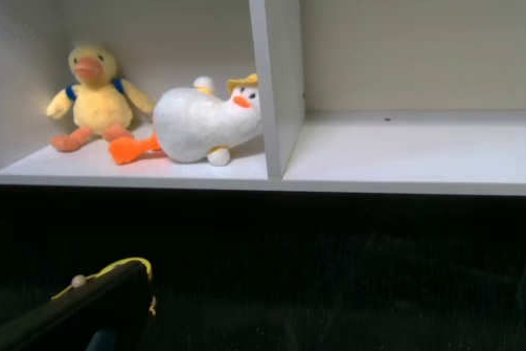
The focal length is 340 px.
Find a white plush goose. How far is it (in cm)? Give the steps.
Pixel: (201, 123)
Opposite edges: (182, 88), (186, 161)
Apparent size = √((186 − 182)² + (161 − 88)²) = 73 px
Physical size ≈ 7.4 cm
Depth = focal length × physical size / apparent size = 340 × 7.4 / 73 = 34.5 cm
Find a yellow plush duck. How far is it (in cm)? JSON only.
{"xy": [88, 99], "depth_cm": 41.2}
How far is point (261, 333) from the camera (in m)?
0.28
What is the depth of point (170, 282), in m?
0.33
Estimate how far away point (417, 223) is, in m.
0.39
